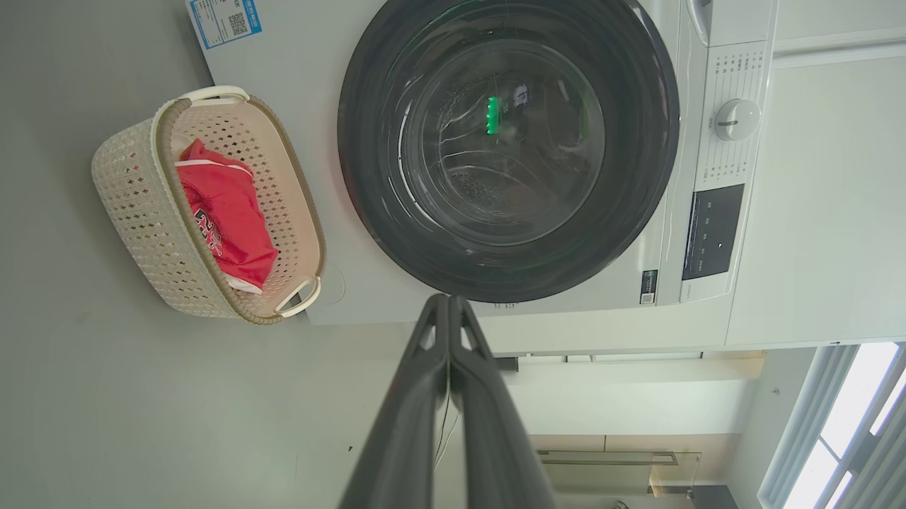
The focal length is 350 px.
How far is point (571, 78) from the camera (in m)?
0.431
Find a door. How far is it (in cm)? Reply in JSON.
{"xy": [509, 148], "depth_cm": 50.5}
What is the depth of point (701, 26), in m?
0.403
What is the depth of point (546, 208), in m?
0.517
